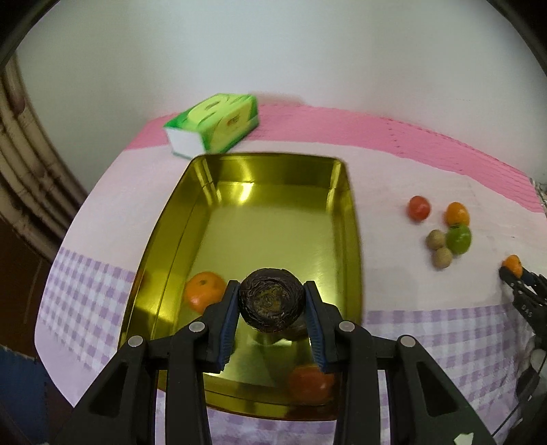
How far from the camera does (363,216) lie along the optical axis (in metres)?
0.227

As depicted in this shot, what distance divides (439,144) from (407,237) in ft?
0.982

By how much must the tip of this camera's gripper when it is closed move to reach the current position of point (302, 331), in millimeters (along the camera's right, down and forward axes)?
(23, 40, 17)

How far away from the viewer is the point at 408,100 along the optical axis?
1.027 ft

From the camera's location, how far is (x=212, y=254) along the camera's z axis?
0.691ft

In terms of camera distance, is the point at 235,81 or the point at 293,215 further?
the point at 235,81

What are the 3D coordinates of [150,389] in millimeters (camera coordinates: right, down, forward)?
(-44, 56, 50)

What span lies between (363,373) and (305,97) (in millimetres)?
462

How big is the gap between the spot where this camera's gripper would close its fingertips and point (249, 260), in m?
0.078

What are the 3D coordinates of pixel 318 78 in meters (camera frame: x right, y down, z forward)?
(0.093, -0.308, 0.332)

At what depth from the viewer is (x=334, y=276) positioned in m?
0.190

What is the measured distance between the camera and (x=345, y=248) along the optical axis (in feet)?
0.660

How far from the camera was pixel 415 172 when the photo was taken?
268mm

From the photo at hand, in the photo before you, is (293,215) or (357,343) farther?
(293,215)

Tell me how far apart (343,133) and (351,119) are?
0.066 metres

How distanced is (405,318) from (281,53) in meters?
0.462

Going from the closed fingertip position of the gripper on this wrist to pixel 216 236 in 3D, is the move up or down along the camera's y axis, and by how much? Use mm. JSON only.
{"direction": "up", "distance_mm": 31}

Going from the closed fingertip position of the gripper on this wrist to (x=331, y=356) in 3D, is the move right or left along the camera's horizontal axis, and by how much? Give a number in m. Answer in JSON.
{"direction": "right", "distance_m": 0.022}

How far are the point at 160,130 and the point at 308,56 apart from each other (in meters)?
0.350

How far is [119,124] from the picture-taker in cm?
45.6

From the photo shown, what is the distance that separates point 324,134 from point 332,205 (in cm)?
16.4

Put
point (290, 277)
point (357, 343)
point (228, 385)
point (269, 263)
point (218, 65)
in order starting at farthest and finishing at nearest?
point (218, 65), point (269, 263), point (228, 385), point (290, 277), point (357, 343)

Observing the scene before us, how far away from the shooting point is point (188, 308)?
18.0cm

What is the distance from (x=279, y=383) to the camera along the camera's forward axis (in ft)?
0.462

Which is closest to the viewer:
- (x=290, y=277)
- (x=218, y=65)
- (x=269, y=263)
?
(x=290, y=277)

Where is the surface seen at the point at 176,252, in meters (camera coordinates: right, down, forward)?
(-0.102, 0.021, 0.209)

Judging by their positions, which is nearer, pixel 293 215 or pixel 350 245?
pixel 350 245
